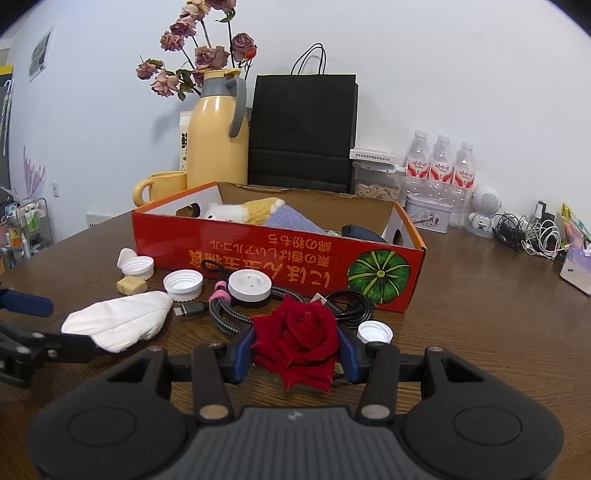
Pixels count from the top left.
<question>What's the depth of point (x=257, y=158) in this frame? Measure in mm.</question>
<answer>The camera is 635 mm from point (x=257, y=158).</answer>
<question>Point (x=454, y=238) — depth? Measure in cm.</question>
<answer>Point (x=454, y=238) sits about 52.5 cm away.</answer>
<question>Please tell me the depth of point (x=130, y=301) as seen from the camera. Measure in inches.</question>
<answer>Roughly 8.7 in from the viewpoint.</answer>
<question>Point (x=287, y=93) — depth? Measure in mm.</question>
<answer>Looks like 558 mm.</answer>
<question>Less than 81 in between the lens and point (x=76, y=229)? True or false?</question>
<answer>true</answer>
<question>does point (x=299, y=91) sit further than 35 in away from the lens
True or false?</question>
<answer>false</answer>
